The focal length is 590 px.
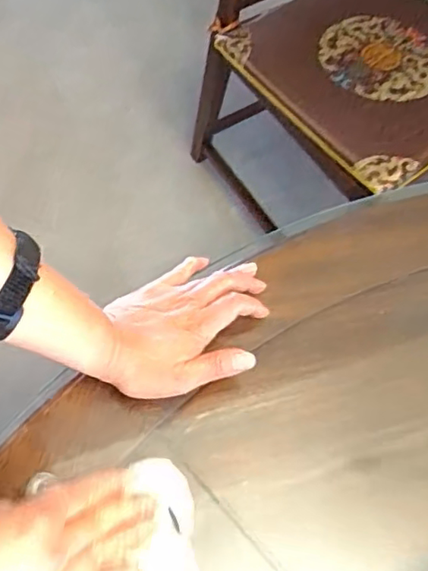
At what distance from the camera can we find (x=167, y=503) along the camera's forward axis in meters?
0.443

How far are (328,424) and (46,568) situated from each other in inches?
9.31

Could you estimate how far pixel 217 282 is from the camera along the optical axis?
1.617 feet

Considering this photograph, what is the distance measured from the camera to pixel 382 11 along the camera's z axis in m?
1.178

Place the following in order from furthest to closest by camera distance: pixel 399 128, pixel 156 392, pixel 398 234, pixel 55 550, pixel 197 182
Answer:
pixel 197 182
pixel 399 128
pixel 398 234
pixel 156 392
pixel 55 550

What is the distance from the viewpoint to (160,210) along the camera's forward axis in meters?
1.493

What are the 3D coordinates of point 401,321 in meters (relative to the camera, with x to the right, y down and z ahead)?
(0.158, 0.027, 0.538)

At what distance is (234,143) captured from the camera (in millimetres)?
1473

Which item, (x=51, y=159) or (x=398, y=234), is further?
(x=51, y=159)

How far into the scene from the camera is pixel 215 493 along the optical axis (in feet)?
1.528

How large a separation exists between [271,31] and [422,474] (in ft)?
3.379

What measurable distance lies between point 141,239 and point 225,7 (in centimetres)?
60.1

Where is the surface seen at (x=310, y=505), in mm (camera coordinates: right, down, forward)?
(67, 157, 466)

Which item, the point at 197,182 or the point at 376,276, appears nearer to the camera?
the point at 376,276

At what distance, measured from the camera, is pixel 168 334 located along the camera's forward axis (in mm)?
460

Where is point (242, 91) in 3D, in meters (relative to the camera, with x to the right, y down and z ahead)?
(0.065, -0.465, 1.377)

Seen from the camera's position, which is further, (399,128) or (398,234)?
(399,128)

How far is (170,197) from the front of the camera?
1496mm

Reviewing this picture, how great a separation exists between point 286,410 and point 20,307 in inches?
9.24

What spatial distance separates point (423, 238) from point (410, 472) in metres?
0.211

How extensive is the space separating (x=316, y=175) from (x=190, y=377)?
1.085 metres

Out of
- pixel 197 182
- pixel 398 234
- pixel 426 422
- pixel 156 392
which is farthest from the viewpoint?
pixel 197 182

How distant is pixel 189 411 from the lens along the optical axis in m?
0.491
